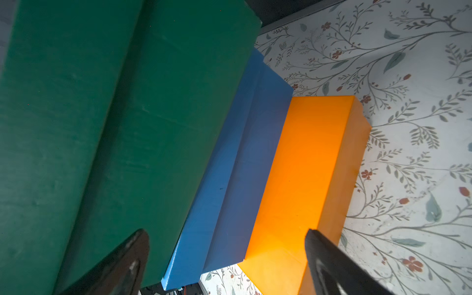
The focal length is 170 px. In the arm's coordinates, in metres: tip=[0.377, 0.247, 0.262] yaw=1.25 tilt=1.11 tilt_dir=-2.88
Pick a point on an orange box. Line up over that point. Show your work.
Orange box: at (327, 127)
Where the gripper would land: (351, 226)
Gap right in the image ≈ 0.028 m, ignoring height (the point only appears left of the landing spot because of the viewpoint)
Gap up in the image ≈ 0.104 m
Image right, in the arm's axes = (cos(yaw), sin(yaw)) = (cos(1.25), sin(1.25)) = (0.315, 0.949)
Image up, in the arm's axes = (-sin(yaw), cos(yaw)) = (-0.949, 0.315)
Move = gap right · image right + gap up · image up = 0.028 · (0.315, 0.949) + 0.104 · (-0.949, 0.315) = (-0.090, 0.059) m
Goal = tip + move = (0.377, 0.247) + (-0.090, 0.059) = (0.287, 0.306) m
Distance to move = √((-0.090)² + 0.059²) = 0.108 m
Already lined up (within 0.02 m)? 0.108 ≥ 0.02, so no
